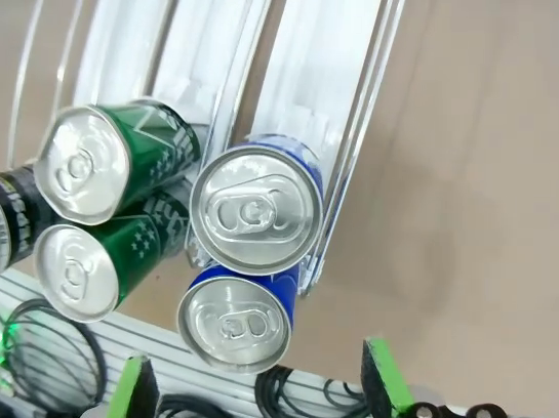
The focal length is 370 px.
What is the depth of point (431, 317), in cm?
30.8
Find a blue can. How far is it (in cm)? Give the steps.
Pixel: (236, 317)
Endpoints: (176, 317), (292, 320)
Span in the image = sqrt((292 - 176)^2 + (320 - 317)^2) = 116 px
Actual span ≈ 5.2 cm
Depth = focal length * actual span / span in the image = 370 * 5.2 / 116 = 16.6 cm
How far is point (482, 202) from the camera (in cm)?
26.8
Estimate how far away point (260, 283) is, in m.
0.15
